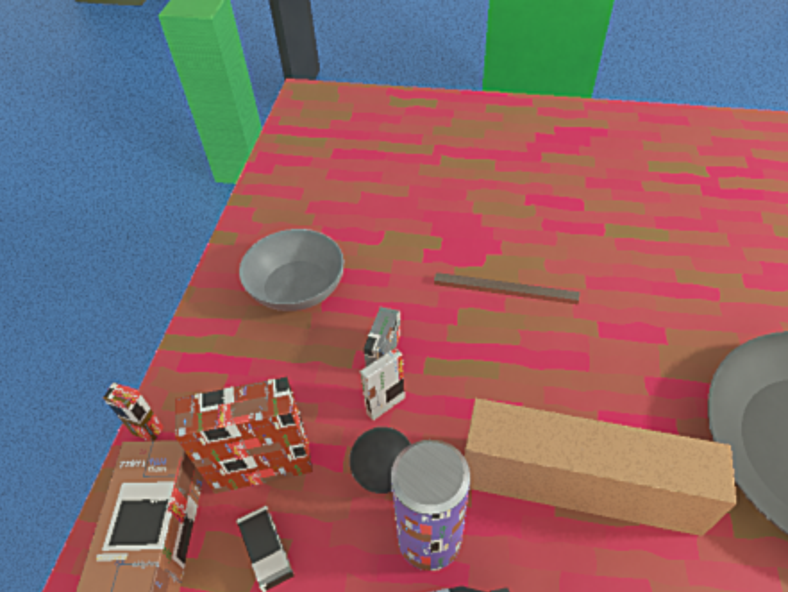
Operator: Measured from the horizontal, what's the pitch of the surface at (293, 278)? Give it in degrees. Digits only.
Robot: 0
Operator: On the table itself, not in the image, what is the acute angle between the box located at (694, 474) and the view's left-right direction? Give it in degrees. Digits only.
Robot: 14
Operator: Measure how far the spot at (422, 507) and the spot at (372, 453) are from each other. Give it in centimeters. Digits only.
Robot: 11.6
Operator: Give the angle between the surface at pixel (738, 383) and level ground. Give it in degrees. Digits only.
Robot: 27
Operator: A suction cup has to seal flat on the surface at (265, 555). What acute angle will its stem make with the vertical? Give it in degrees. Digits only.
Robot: 0
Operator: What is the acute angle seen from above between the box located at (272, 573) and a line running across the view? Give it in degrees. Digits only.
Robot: 64
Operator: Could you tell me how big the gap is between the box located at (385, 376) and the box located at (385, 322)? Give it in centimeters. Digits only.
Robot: 2.3
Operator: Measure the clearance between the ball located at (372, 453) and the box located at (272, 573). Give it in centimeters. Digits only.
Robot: 7.5
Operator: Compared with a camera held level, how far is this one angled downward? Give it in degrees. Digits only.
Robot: 49
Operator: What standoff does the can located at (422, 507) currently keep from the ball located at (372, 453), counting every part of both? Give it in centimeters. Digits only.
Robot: 1.7
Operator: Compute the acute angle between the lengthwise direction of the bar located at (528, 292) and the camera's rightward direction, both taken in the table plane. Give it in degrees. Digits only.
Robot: 12
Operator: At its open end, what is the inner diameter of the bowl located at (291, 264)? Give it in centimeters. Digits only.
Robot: 10.8
